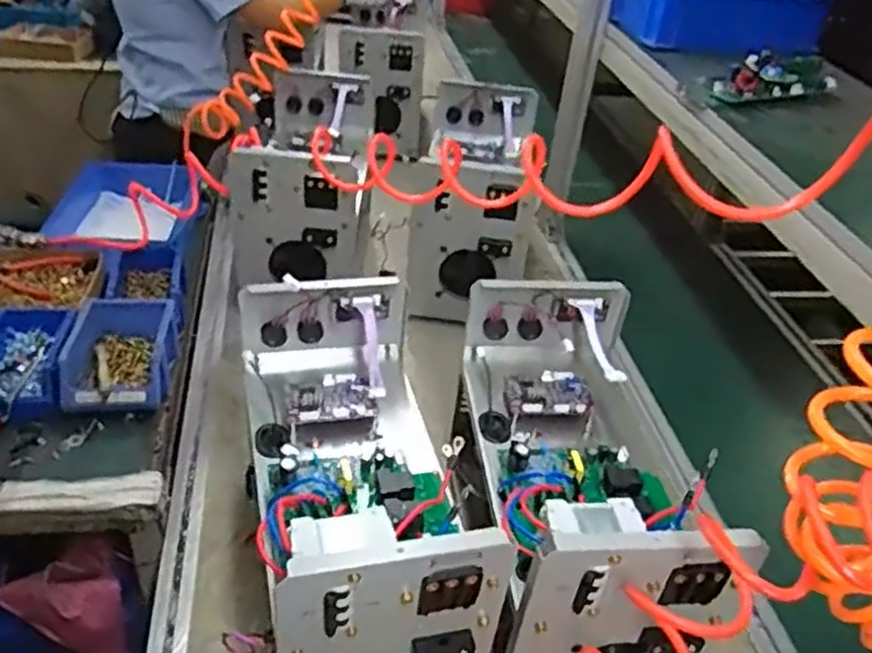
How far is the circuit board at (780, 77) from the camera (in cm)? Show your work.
Opposite edges: (708, 90), (835, 78)
True size ≈ 17.1 cm
Size in the image = √((835 - 708)² + (90 - 78)²) = 128 px
Focal length ≈ 750 px
Depth = focal length · true size / size in the image = 750 · 17.1 / 128 = 100.2 cm
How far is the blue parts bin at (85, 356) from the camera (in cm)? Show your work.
Opposite edges: (58, 356), (176, 356)
True size ≈ 16.0 cm
Size in the image = 176 - 58 = 118 px
Depth = focal length · true size / size in the image = 750 · 16.0 / 118 = 101.7 cm
